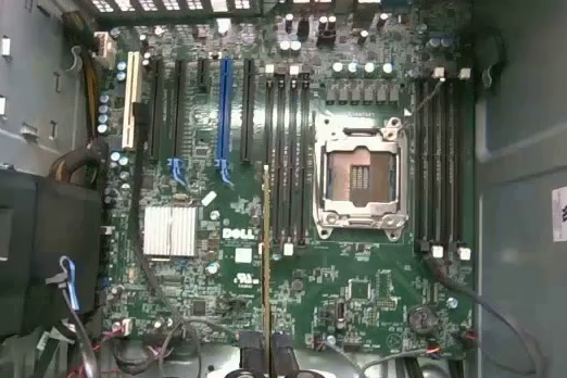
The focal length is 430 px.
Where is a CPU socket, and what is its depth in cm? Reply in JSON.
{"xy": [362, 175], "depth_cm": 35.7}
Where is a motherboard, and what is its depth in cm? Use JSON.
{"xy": [342, 112], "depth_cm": 36.4}
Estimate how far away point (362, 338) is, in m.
0.349
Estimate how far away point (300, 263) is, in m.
0.359
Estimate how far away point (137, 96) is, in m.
0.376
